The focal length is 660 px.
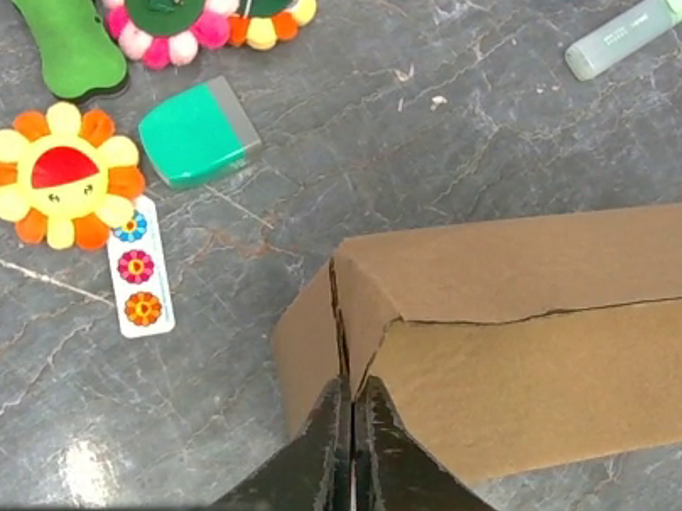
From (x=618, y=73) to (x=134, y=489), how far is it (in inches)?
14.41

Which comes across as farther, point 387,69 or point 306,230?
point 387,69

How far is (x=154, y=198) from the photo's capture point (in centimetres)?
34.4

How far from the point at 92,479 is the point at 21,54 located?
21.6 cm

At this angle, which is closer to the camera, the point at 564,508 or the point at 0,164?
the point at 0,164

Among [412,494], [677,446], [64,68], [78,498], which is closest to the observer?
[412,494]

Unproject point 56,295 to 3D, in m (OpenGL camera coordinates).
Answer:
(-0.139, -0.020, -0.326)

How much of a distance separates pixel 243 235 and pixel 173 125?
0.064 m

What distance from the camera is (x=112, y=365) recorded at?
0.324 metres

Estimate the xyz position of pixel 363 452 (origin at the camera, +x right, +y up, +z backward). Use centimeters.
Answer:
(0.3, -3.0, -9.9)

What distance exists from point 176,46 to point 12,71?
0.084 meters

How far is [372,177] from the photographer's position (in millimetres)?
368

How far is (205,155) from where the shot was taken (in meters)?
0.333

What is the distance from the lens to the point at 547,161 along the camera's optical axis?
15.35 inches

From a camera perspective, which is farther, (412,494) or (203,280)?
(203,280)

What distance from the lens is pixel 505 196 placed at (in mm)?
380

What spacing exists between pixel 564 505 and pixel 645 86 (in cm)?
25.9

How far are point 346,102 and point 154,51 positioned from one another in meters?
0.103

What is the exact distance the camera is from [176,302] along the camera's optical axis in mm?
336

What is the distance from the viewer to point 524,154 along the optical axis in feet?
1.273

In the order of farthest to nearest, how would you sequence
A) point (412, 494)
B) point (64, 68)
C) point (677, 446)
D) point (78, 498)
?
point (677, 446) > point (64, 68) > point (78, 498) > point (412, 494)

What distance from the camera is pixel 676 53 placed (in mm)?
422

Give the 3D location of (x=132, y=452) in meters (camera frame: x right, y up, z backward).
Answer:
(-0.101, -0.096, -0.317)
